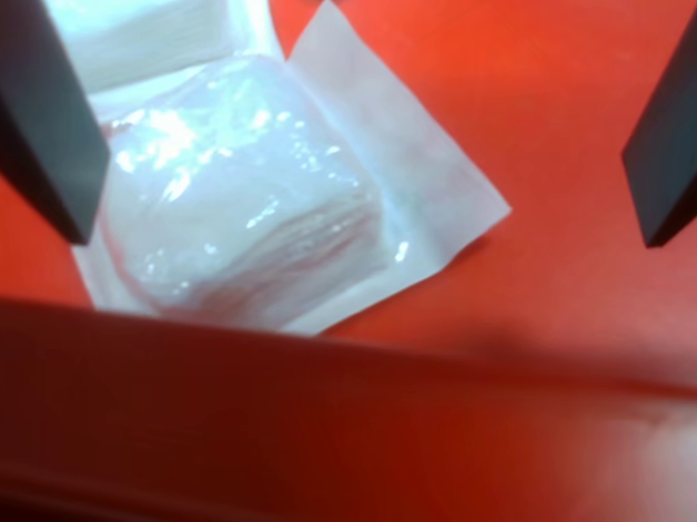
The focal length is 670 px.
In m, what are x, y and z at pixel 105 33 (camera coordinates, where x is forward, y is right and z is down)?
(0.178, -0.063, -0.059)

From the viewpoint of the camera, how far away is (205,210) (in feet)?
0.423

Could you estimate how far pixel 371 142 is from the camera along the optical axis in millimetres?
156

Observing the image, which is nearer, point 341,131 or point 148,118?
point 148,118

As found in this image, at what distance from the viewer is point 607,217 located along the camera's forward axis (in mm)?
152

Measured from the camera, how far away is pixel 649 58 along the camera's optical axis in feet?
0.575

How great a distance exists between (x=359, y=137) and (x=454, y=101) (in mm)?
32

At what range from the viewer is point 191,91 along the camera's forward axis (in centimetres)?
13.9

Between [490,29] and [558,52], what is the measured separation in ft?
0.065

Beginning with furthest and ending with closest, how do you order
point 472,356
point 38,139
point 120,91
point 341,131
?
point 120,91
point 341,131
point 472,356
point 38,139

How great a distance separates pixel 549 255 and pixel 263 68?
74 mm

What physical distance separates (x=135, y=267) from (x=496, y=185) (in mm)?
83

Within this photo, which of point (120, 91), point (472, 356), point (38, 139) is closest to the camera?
point (38, 139)

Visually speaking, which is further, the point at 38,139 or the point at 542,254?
the point at 542,254

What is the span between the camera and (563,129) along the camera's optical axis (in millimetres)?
166

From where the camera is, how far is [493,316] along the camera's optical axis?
14.1 cm

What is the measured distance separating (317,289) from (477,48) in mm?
87

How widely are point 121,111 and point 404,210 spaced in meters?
0.083

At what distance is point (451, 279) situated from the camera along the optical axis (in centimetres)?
14.7

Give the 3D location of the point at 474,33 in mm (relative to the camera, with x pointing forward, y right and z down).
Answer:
(186, 34, -62)

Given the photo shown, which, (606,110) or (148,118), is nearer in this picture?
(148,118)

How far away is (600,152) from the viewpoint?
161mm

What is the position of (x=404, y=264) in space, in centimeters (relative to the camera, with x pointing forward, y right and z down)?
(14.7, 1.2, 0.1)
